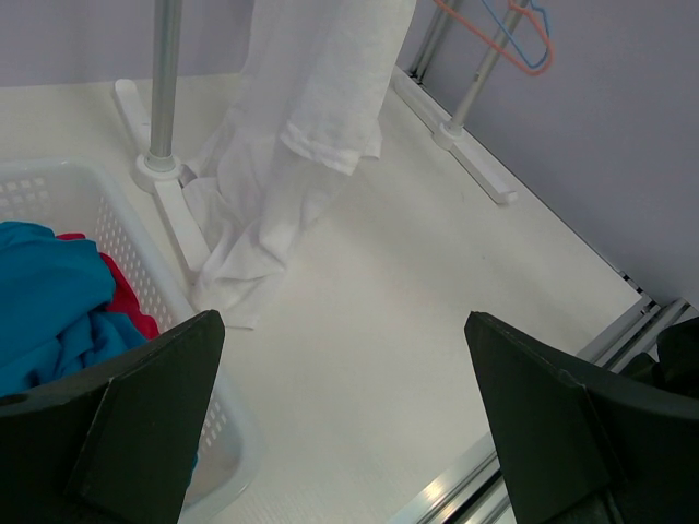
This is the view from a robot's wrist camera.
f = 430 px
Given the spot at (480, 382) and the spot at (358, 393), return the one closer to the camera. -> The spot at (480, 382)
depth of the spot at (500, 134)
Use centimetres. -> 92.1 centimetres
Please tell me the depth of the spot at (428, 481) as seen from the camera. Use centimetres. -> 41.9 centimetres
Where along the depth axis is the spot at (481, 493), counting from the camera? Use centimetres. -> 42.8 centimetres
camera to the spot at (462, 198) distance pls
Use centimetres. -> 73.2 centimetres
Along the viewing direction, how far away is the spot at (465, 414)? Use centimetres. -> 47.8 centimetres
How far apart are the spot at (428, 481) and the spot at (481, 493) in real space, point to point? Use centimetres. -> 5.8 centimetres
